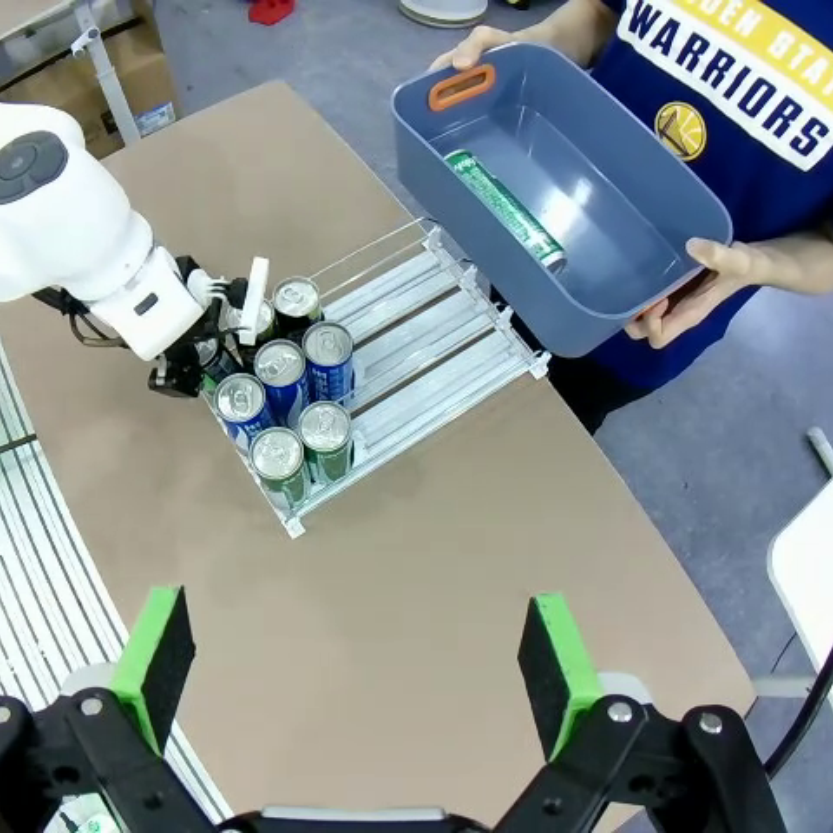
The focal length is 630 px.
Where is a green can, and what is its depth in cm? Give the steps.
Location: (275, 450)
Opposite edges: (259, 476), (304, 461)
Apparent span = sqrt((304 - 259)^2 + (476 - 461)^2) = 47 px
Physical span: about 4.4 cm
Depth = focal length * physical span / apparent span = 630 * 4.4 / 47 = 59.0 cm
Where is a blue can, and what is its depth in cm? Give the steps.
Location: (280, 363)
Opposite edges: (266, 386), (308, 380)
Apparent span = sqrt((308 - 266)^2 + (386 - 380)^2) = 42 px
Physical span: about 4.2 cm
Depth = focal length * physical span / apparent span = 630 * 4.2 / 42 = 63.0 cm
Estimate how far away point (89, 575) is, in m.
0.817
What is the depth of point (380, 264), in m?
0.824
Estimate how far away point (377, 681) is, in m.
0.647
